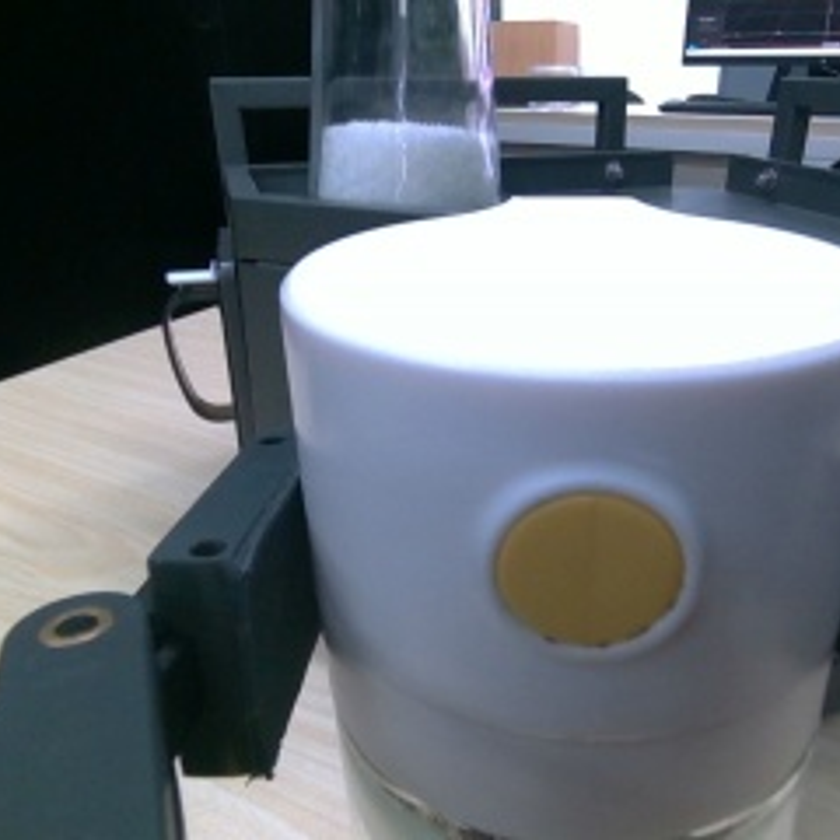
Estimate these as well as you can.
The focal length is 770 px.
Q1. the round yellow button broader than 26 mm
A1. No.

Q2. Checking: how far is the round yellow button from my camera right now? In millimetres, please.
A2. Approx. 63 mm.

